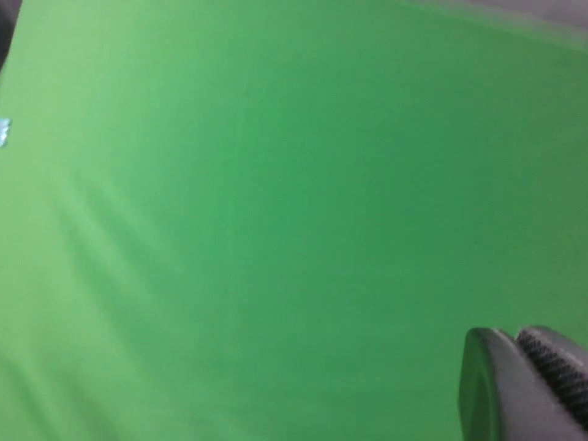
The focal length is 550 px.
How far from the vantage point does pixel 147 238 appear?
41.2cm

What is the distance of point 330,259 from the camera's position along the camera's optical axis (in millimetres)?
402

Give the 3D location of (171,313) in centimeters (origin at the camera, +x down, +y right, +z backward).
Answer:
(6.7, -8.8, -39.8)

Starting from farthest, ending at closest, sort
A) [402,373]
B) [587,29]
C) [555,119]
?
[587,29] > [555,119] > [402,373]

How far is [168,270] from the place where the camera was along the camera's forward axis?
1.329 feet

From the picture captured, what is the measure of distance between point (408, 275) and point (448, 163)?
0.089 metres

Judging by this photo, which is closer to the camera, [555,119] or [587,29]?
[555,119]

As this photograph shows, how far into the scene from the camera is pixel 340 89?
41.9 centimetres

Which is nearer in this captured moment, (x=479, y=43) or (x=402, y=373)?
(x=402, y=373)

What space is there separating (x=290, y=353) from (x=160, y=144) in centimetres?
18.6

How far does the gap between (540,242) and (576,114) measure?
103 mm

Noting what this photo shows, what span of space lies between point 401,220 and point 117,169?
21.9 cm

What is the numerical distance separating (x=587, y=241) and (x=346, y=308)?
0.610 ft

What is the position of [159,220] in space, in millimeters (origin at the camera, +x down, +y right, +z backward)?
(0, -101, -416)

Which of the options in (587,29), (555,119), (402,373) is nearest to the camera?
(402,373)

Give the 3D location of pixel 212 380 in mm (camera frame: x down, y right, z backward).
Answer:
(113, -57, -388)

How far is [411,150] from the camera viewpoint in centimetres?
41.5

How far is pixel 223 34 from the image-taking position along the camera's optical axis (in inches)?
16.84

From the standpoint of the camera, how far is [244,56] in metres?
0.426

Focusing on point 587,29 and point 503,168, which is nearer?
point 503,168

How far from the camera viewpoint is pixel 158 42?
43.5 centimetres

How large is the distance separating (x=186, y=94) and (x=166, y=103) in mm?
17

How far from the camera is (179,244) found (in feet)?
1.346
